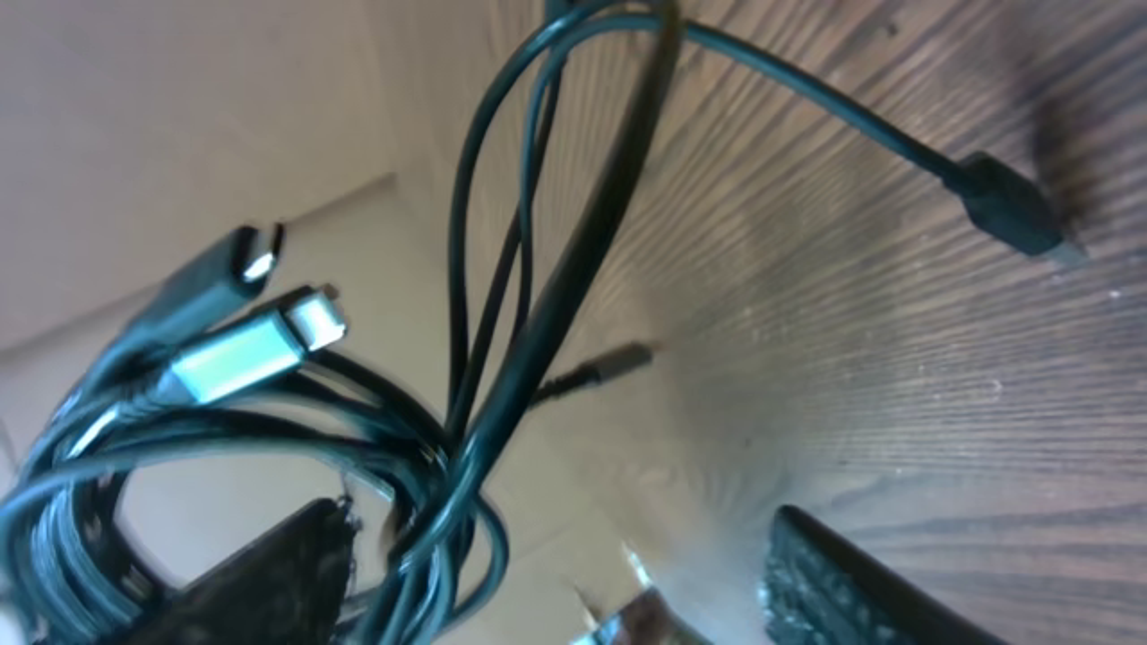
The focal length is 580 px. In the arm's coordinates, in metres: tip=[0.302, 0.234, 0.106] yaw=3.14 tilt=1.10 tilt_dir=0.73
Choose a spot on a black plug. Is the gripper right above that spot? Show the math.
Black plug: pixel (1006, 203)
Where the gripper would land: (980, 235)
Gap right in the image ≈ -0.001 m
Gap up in the image ≈ 0.009 m
Image right, in the arm's axes = (cos(yaw), sin(yaw)) = (cos(3.14), sin(3.14)) = (-1.000, 0.002)
Image up, in the arm's axes = (-sin(yaw), cos(yaw)) = (-0.002, -1.000)
Move = gap right * image right + gap up * image up = -0.001 * (-1.000, 0.002) + 0.009 * (-0.002, -1.000) = (0.001, -0.009) m
Goal = tip + move = (0.302, 0.234) + (0.001, -0.009) = (0.303, 0.225) m
Length of the move = sqrt(0.001^2 + (-0.009)^2) = 0.009 m
Lined up (within 0.02 m)? 0.009 < 0.02, so yes
